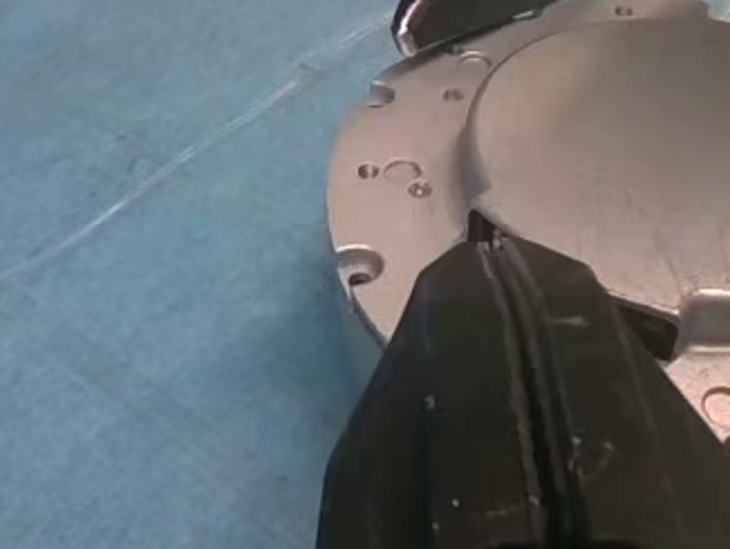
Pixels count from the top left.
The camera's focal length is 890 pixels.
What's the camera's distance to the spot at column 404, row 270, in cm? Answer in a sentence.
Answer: The spot at column 404, row 270 has a depth from the camera of 11.2cm.
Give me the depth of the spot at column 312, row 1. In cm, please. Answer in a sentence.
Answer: In camera coordinates, the spot at column 312, row 1 has a depth of 20.8cm.
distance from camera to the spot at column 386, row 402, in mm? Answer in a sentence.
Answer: In camera coordinates, the spot at column 386, row 402 has a depth of 71mm.
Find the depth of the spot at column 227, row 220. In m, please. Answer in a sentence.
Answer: Along the camera's viewing axis, the spot at column 227, row 220 is 0.164m out.
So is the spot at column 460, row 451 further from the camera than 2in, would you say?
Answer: Yes.
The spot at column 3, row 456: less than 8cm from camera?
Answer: No.
